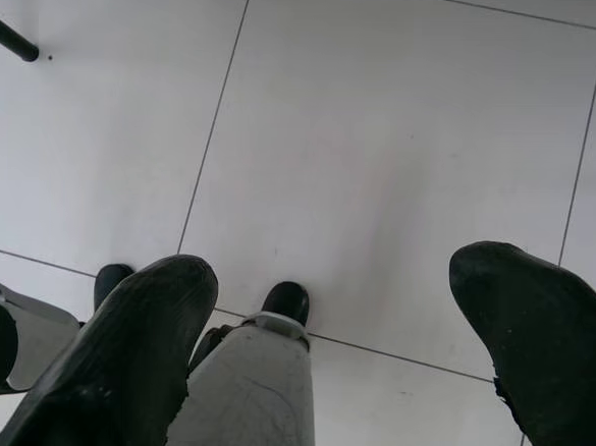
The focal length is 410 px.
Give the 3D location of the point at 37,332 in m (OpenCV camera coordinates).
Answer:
(-0.238, 0.100, 0.371)

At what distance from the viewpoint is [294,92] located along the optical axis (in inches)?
25.77

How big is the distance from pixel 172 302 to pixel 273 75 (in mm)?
636

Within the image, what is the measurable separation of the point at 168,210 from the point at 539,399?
2.085ft

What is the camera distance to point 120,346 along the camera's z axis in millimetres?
61

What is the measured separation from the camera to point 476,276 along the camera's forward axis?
9.1 centimetres

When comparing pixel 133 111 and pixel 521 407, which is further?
pixel 133 111

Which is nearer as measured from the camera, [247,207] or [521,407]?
[521,407]

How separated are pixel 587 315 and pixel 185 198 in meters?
0.63

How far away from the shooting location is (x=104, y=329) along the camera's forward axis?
63 mm

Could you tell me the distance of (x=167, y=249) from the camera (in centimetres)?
65.0

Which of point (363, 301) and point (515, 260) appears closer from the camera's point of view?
point (515, 260)

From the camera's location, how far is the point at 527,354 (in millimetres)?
75

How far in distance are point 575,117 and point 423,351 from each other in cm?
42.7

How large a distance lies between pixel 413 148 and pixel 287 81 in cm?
22.5

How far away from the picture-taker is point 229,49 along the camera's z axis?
66.7 cm

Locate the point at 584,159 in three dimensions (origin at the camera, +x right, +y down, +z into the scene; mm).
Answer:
(435, -97, 617)

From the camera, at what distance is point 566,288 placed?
0.231 ft

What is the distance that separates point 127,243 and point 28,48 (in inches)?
14.11

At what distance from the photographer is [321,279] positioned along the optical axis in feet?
2.07

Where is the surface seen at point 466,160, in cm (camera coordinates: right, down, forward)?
(25.8, -9.7, 62.7)
